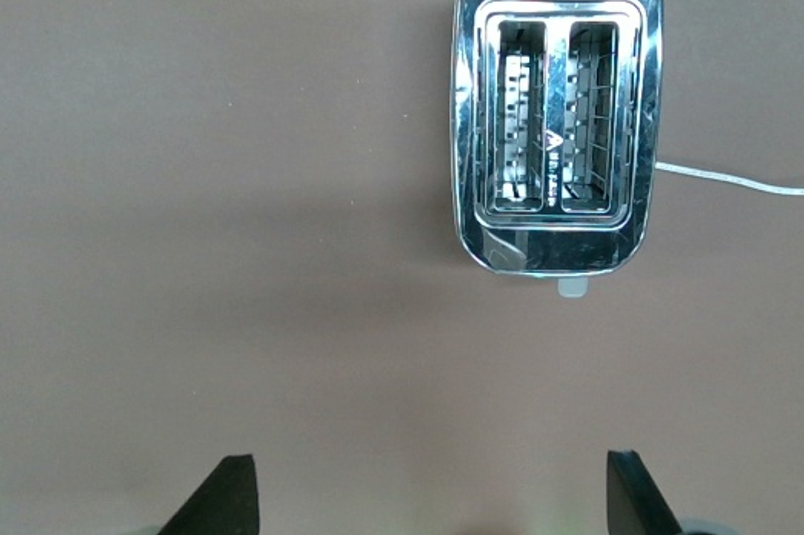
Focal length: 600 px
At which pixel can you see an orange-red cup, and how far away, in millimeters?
I don't see an orange-red cup.
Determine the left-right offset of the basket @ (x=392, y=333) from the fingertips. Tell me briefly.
I don't see any basket in this image.
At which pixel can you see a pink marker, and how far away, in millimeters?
I can't find the pink marker in this picture.
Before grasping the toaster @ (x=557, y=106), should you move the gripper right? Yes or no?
Yes
